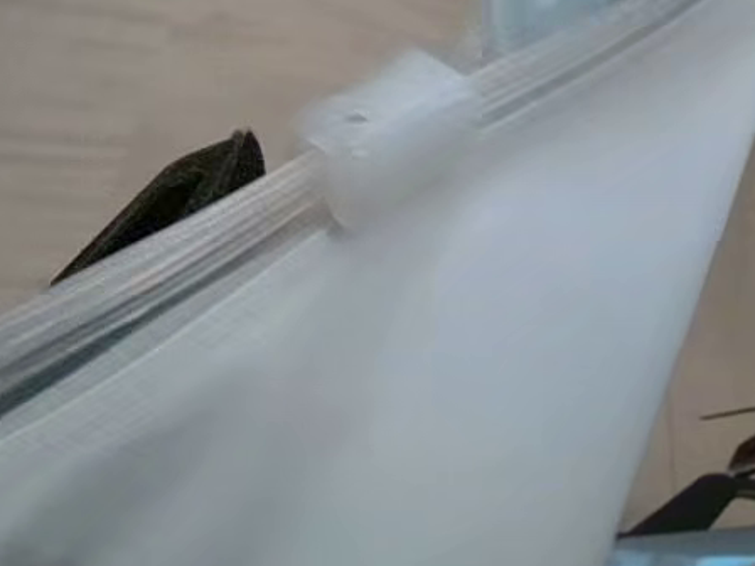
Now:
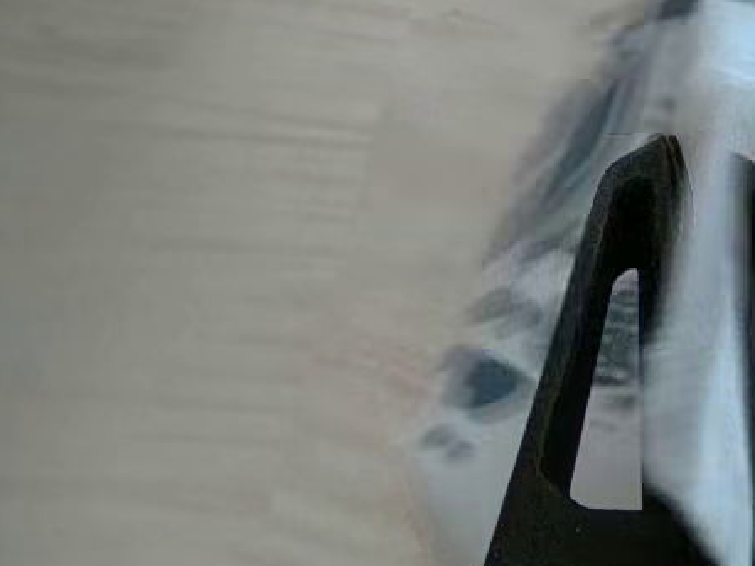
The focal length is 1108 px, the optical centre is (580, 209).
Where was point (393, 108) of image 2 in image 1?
[145, 120]
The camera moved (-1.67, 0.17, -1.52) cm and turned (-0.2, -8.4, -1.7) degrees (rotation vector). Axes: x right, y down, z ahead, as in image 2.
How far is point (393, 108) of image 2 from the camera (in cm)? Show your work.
In image 1: (145, 120)
Lens distortion: small
Corrected for the turn = (145, 120) rotated by (0.2, 8.4, 1.7) degrees = (326, 110)
Shift in x = 326 - 393 = -67 px
Pixels from centre = 326 - 580 = -254 px
Depth = (focal length * move right - pixels from centre * move ahead) / shift = (1108 * (-1.67) - (-254) * (-1.52)) / (-67) = (-1850.36 - 386.08) / (-67) = -2236.44 / (-67) = 33.4 cm
